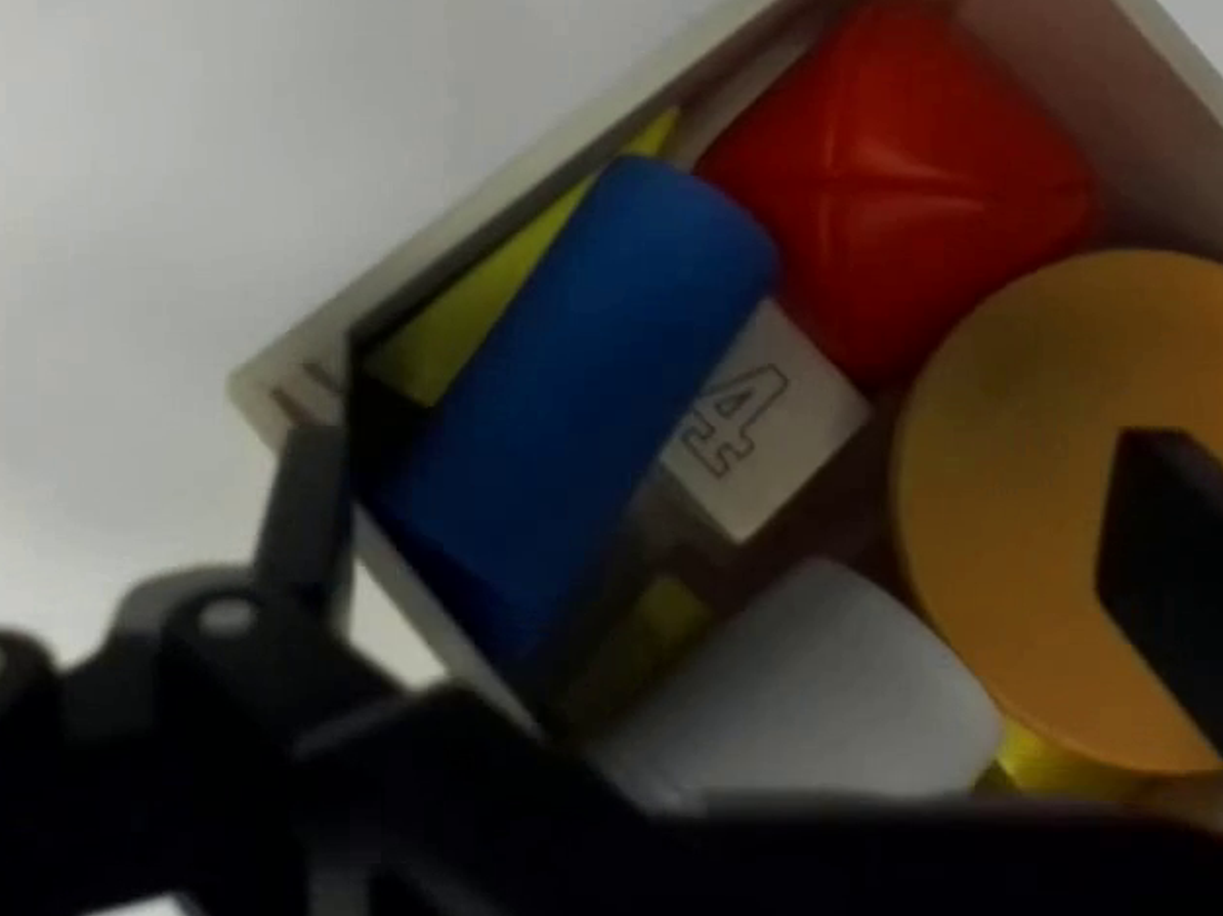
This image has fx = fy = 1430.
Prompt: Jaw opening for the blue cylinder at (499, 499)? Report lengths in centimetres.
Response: 2.7

